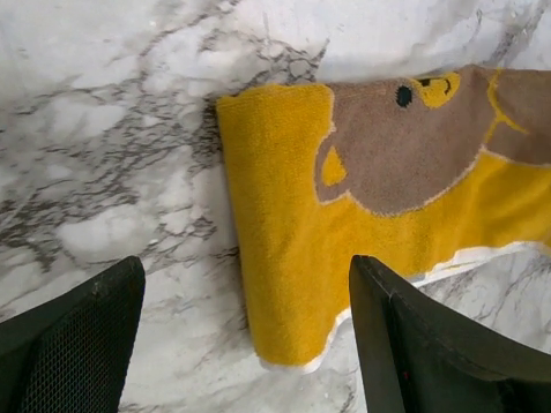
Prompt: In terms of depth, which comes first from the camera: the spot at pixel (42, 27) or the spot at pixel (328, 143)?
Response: The spot at pixel (42, 27).

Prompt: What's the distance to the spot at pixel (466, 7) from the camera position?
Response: Approx. 31.3 cm.

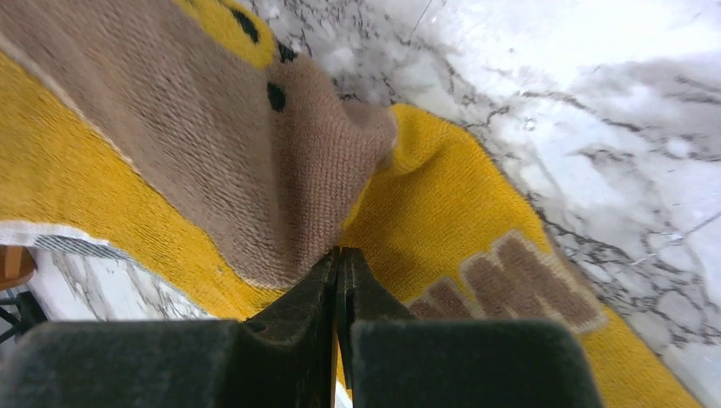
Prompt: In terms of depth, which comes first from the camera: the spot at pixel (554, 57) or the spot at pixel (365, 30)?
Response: The spot at pixel (554, 57).

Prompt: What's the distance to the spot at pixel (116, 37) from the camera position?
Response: Approx. 9.6 cm.

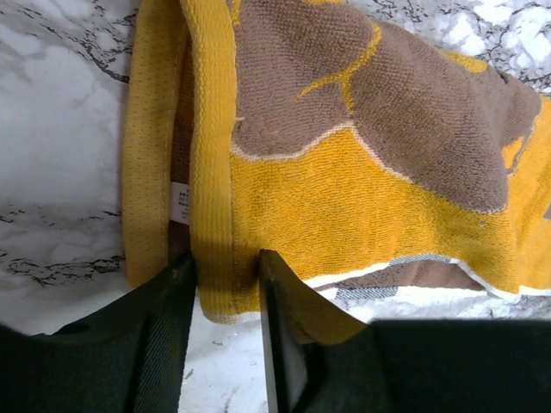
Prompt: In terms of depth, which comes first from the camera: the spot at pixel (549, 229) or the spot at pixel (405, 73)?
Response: The spot at pixel (405, 73).

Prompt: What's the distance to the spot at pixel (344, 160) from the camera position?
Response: Approx. 16.2 cm.

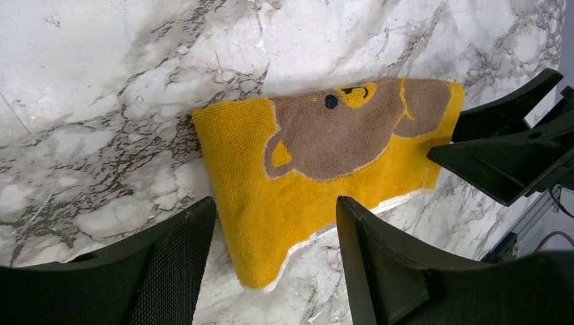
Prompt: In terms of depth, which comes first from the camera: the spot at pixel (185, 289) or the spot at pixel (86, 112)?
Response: The spot at pixel (185, 289).

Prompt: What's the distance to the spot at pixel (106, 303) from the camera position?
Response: Approx. 6.0 cm.

